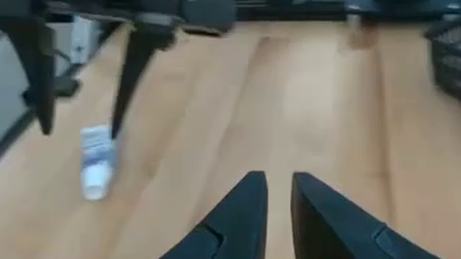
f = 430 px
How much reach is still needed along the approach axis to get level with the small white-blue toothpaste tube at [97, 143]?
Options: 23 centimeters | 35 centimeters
23 centimeters
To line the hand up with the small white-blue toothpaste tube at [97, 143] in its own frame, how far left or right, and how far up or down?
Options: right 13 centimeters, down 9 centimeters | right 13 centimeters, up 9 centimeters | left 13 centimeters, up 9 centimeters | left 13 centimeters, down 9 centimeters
left 13 centimeters, down 9 centimeters
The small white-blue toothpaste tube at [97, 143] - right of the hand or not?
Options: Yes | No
No
